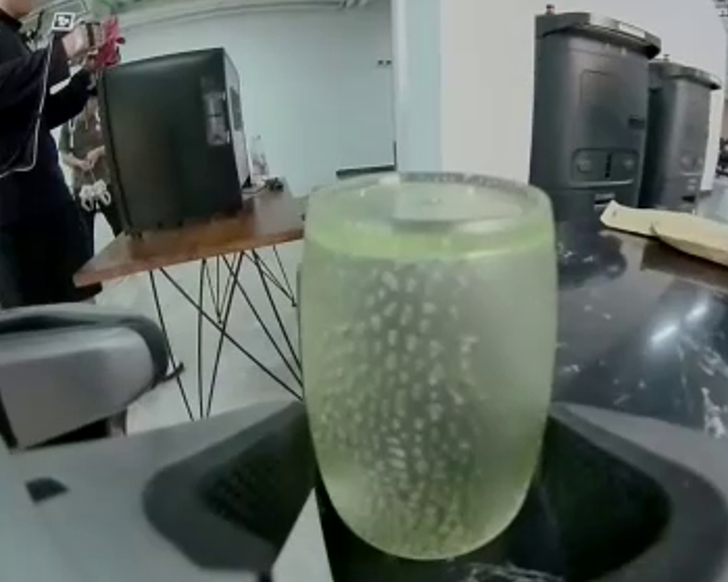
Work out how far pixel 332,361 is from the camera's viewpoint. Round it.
about 7 centimetres
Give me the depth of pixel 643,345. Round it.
about 14 centimetres
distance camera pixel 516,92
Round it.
about 57 centimetres
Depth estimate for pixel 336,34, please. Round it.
about 312 centimetres
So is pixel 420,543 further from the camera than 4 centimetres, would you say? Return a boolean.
true
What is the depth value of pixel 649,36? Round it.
about 57 centimetres
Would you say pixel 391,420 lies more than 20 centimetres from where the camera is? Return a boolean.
false
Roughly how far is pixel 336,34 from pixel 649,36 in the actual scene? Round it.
about 366 centimetres
